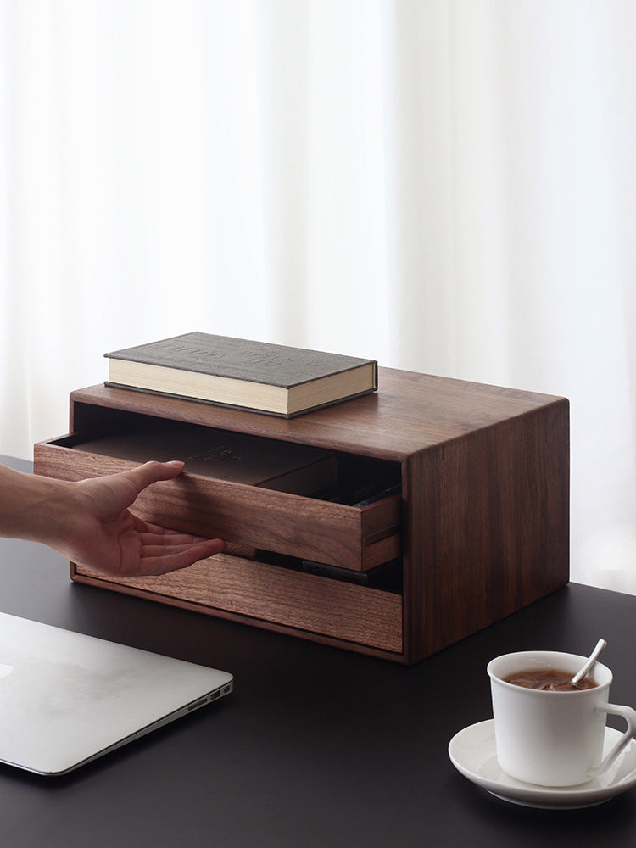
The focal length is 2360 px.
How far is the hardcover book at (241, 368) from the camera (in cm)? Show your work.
Edges: (109, 353), (365, 394)
True size parallel to the image plane ≈ 22.3 cm
Size in the image = sqrt((365 - 109)^2 + (394 - 353)^2) = 259 px
Distance from the camera = focal length * true size / size in the image = 2360 * 22.3 / 259 = 203.2 cm
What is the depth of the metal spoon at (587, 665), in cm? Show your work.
Edges: (605, 640), (574, 685)
True size parallel to the image plane ≈ 3.9 cm
Size in the image = sqrt((605 - 574)^2 + (685 - 640)^2) = 55 px
Distance from the camera = focal length * true size / size in the image = 2360 * 3.9 / 55 = 167.3 cm
